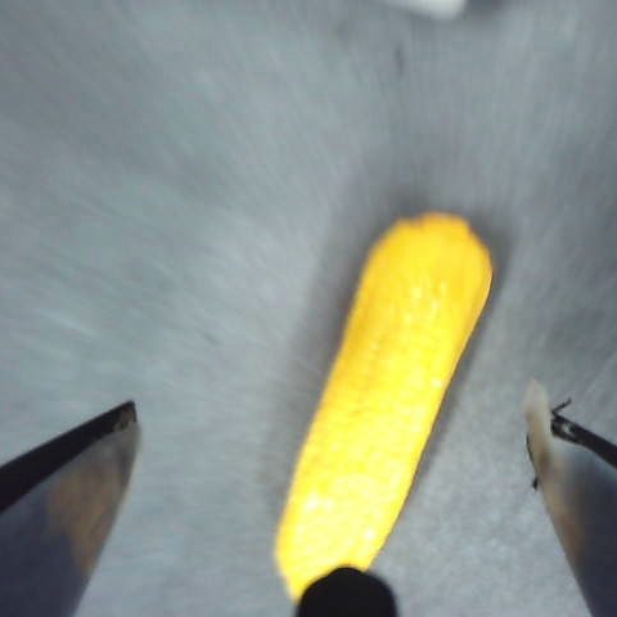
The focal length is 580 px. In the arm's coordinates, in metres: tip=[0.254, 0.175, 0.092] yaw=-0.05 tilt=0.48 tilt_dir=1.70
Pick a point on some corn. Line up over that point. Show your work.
Corn: at (391, 392)
Spot straight below the gripper: (352, 401)
Offset right in the image ≈ 0.013 m
Offset up in the image ≈ 0.004 m
Image right, in the arm's axes = (cos(yaw), sin(yaw)) = (cos(-0.05), sin(-0.05)) = (0.999, -0.050)
Image up, in the arm's axes = (-sin(yaw), cos(yaw)) = (0.050, 0.999)
Move = offset right × image right + offset up × image up = 0.013 × (0.999, -0.050) + 0.004 × (0.050, 0.999) = (0.013, 0.003) m
Goal = tip + move = (0.254, 0.175) + (0.013, 0.003) = (0.267, 0.178) m
Distance to move = √(0.013² + 0.003²) = 0.013 m
Lined up already (within 0.02 m)? 0.013 < 0.02, so yes
